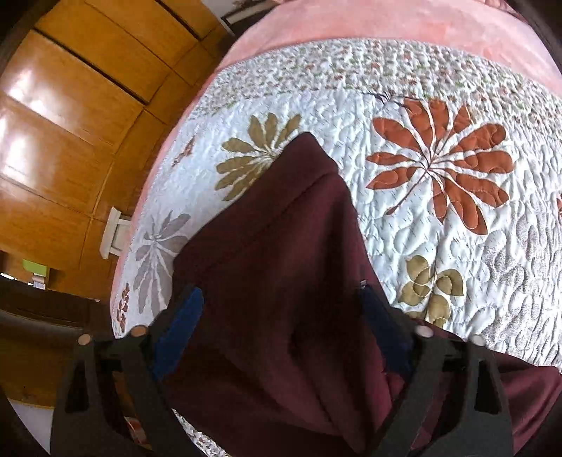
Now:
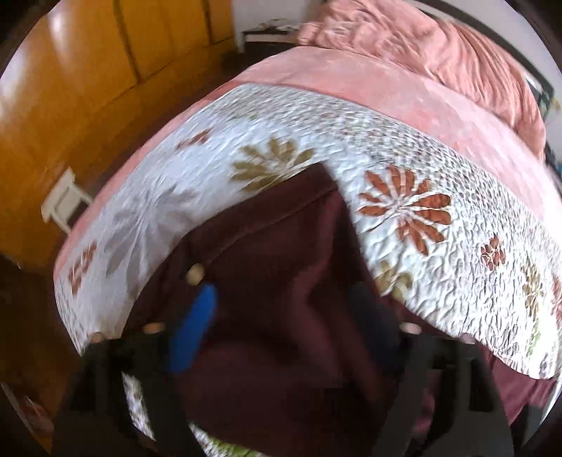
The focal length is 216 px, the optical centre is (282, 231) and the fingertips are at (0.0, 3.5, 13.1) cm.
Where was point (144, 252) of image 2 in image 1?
[159, 286]
